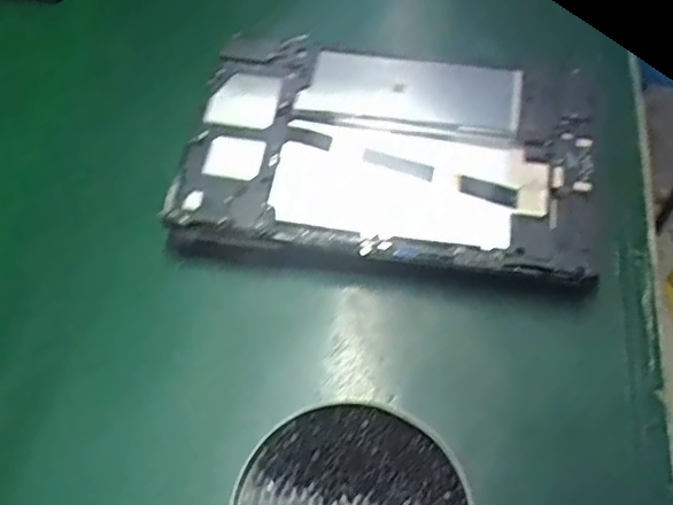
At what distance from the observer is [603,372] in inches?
13.94

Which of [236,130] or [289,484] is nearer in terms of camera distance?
[289,484]

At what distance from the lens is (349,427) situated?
34.4 cm

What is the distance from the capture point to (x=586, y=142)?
0.393 m

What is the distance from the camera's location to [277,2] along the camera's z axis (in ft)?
1.996

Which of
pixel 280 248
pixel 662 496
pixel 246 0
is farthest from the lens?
pixel 246 0

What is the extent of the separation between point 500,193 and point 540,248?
0.042m

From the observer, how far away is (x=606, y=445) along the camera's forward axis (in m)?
0.343

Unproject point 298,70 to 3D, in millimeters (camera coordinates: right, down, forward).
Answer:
(-25, -118, 438)

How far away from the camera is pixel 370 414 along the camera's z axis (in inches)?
13.54

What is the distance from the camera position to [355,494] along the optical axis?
0.334 metres

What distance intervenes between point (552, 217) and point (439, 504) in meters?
0.166

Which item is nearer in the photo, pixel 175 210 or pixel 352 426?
pixel 352 426

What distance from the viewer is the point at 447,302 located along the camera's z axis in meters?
0.371

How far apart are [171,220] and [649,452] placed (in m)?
0.282

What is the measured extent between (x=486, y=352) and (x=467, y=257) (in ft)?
0.172

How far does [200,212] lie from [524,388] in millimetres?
204

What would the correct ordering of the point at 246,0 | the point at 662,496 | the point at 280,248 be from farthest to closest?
the point at 246,0 > the point at 280,248 > the point at 662,496

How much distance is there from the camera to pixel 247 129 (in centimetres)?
41.7

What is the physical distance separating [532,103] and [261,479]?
0.874 ft

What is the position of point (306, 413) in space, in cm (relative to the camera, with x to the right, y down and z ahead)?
(-1.6, 8.3, 34.9)

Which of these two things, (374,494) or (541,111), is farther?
(541,111)

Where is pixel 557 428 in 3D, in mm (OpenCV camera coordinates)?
(116, 92, 355)
